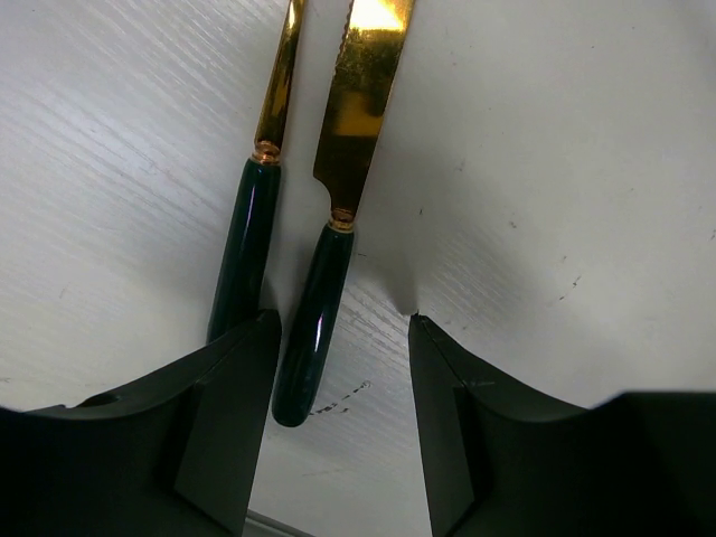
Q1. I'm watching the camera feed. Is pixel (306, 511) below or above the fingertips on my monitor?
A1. below

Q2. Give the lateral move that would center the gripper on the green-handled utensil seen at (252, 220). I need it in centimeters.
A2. left by 2.5 cm

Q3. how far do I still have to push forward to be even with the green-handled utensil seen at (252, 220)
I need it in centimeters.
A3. 1.0 cm

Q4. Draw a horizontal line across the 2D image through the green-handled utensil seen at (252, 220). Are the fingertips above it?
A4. no

